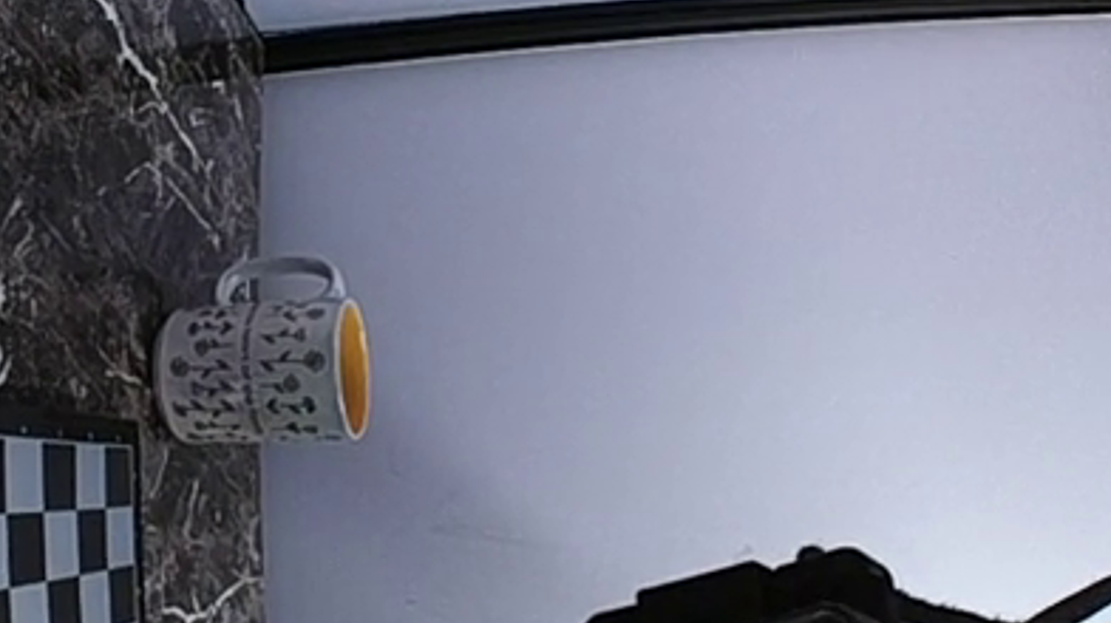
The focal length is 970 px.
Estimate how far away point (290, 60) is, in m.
0.94
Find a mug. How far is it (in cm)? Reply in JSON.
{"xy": [245, 366], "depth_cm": 55.6}
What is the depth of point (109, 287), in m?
0.52
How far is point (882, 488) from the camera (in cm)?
76.4
